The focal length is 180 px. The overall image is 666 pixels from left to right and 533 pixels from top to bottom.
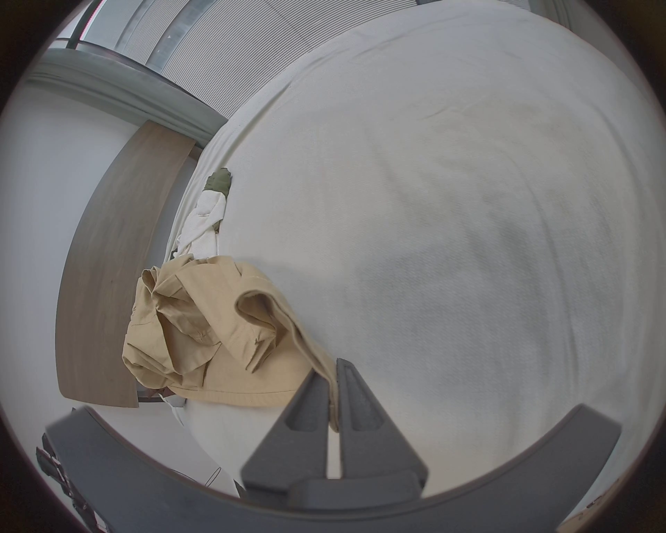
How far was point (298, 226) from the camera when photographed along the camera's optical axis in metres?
0.183

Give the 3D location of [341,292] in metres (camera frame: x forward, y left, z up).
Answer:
(0.138, -0.007, -0.020)

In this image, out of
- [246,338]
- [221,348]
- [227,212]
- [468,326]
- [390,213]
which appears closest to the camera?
[468,326]

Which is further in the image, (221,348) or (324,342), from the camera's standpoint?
(221,348)

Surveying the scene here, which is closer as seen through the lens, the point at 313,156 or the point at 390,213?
the point at 390,213

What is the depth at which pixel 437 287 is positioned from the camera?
101mm

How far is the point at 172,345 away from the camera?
17.4cm

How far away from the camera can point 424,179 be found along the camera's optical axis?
11.9cm

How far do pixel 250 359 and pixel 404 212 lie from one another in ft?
0.491

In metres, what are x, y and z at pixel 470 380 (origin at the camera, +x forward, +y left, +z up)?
(0.075, -0.078, -0.064)

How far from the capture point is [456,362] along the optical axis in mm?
83

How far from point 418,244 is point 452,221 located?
28 mm

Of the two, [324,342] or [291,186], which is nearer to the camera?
[324,342]

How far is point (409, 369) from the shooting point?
96 millimetres

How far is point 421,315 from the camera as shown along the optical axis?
102 millimetres

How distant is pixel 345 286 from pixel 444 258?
0.073m

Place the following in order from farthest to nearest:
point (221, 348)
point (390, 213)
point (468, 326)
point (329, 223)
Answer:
point (221, 348), point (329, 223), point (390, 213), point (468, 326)

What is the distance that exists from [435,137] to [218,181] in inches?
15.83

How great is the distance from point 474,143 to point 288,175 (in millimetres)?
206

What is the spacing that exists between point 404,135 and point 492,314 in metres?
0.160

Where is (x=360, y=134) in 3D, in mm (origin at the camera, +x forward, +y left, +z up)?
(165, -30, 143)

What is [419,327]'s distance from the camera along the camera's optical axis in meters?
0.101

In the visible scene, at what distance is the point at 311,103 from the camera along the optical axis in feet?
0.819
